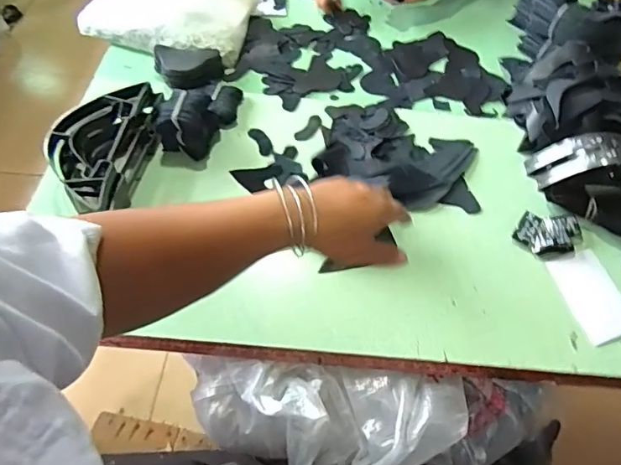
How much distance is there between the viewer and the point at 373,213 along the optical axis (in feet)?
1.494

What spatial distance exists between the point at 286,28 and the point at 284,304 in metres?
0.680

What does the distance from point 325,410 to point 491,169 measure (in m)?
0.551

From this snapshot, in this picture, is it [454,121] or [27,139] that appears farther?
[27,139]

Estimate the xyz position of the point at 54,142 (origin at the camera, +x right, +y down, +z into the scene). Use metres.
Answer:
(-0.407, -0.147, 0.837)

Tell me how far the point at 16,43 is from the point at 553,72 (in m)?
1.998

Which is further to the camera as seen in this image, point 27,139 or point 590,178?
point 27,139

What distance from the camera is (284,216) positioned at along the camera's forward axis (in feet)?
1.375

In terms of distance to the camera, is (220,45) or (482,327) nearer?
(482,327)

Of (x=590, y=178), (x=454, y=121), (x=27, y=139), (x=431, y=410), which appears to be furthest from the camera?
(x=27, y=139)

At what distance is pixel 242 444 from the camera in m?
0.830

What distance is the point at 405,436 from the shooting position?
75.3 centimetres

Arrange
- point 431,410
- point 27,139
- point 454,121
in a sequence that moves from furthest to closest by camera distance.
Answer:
point 27,139 → point 454,121 → point 431,410

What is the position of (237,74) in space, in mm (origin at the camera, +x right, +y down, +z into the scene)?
(-152, -340, 1058)

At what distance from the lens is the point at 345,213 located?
447 mm

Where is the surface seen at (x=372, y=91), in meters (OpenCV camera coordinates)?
(0.136, -0.309, 1.047)

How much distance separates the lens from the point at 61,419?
21.0 cm

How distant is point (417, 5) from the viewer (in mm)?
1202

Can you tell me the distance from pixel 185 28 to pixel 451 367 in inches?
33.29

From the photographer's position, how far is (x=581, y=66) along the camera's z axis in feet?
3.028

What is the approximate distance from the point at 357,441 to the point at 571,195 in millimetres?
575

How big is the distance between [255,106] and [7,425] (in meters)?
0.880

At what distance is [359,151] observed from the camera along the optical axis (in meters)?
0.927
